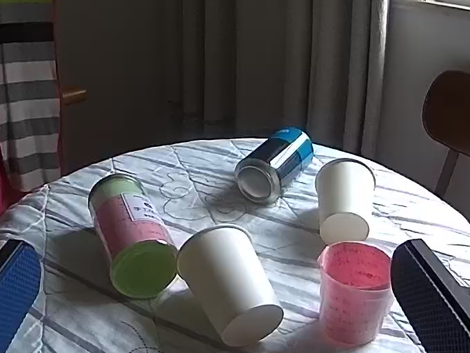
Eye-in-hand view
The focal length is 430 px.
If a caption for this image read 'the pink plastic cup at 358,296 is on the right, the white paper cup at 220,268 is on the left', would the caption contain an error?
a: yes
b: no
Answer: b
Suppose each object is pasted where the other one was. Is the pink plastic cup at 358,296 now to the left or right of the white paper cup at 220,268?
a: left
b: right
Answer: a
